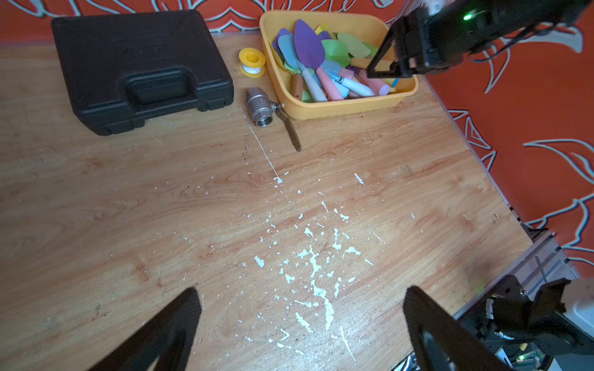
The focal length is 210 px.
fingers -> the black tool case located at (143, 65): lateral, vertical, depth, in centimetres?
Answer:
25.8 to the left; 9.1 up; 32.1 forward
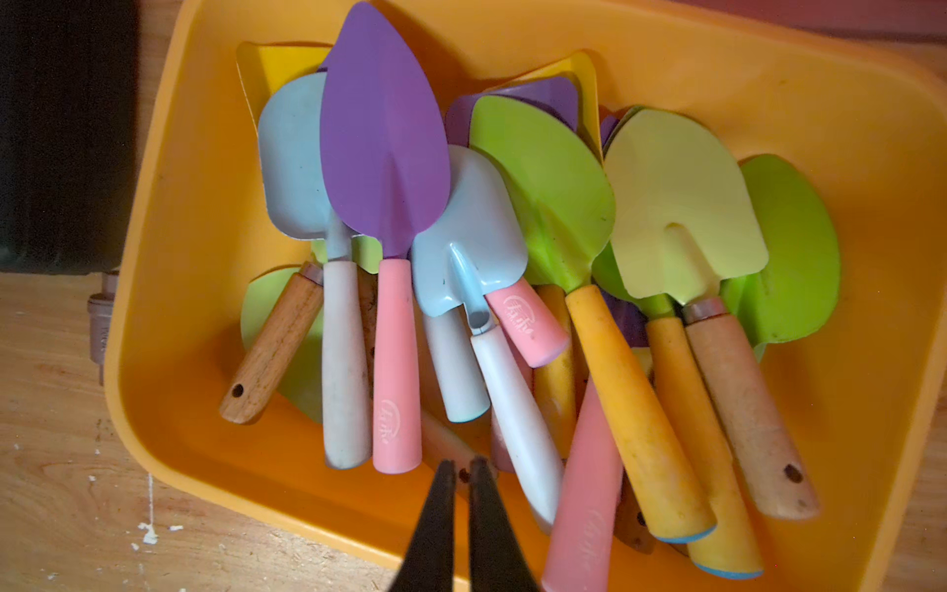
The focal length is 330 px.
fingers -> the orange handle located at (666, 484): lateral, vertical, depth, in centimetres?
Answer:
7.8 to the right; 3.3 down; 2.2 forward
